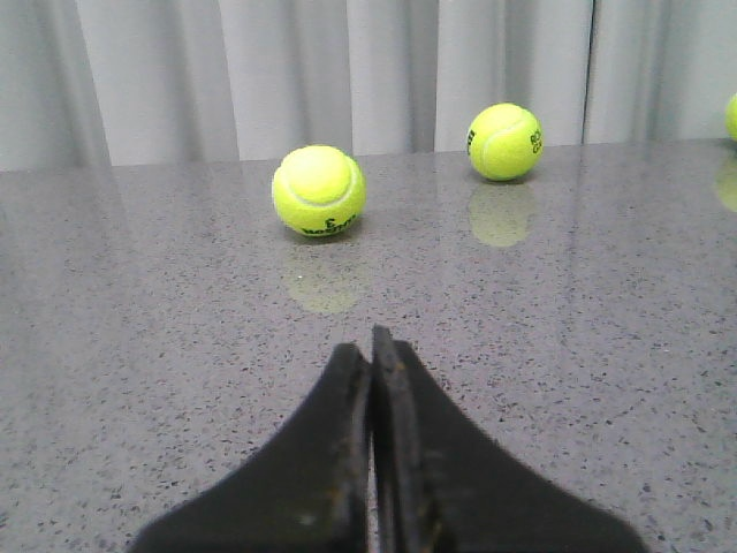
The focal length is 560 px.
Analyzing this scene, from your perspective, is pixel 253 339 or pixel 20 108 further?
pixel 20 108

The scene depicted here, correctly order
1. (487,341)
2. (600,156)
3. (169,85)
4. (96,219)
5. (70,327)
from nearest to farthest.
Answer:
(487,341) < (70,327) < (96,219) < (600,156) < (169,85)

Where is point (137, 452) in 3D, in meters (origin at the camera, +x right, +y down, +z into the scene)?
(-0.092, 0.080, 0.226)

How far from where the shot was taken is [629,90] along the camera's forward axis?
0.607 m

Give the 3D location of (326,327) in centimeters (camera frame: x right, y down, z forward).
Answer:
(-2.3, 4.1, 30.2)

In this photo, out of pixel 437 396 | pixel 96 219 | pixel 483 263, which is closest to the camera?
pixel 437 396

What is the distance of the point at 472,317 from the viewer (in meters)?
0.302

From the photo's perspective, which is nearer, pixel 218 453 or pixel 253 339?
pixel 218 453

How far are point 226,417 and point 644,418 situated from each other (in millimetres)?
170

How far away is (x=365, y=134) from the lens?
0.634m

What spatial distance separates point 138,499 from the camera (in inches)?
8.01

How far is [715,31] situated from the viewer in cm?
58.7

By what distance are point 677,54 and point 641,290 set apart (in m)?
0.413

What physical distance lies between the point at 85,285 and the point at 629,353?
1.064 feet

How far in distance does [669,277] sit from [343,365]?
11.13 inches

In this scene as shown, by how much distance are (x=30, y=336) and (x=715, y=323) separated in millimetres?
360

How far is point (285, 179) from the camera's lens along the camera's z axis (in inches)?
15.34

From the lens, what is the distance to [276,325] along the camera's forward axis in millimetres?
307

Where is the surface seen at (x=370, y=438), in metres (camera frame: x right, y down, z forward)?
(0.000, 0.036, 0.109)

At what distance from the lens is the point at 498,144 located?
1.584ft

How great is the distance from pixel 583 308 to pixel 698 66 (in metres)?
0.443

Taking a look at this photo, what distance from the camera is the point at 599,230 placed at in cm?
39.4

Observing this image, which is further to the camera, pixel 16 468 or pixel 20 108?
pixel 20 108
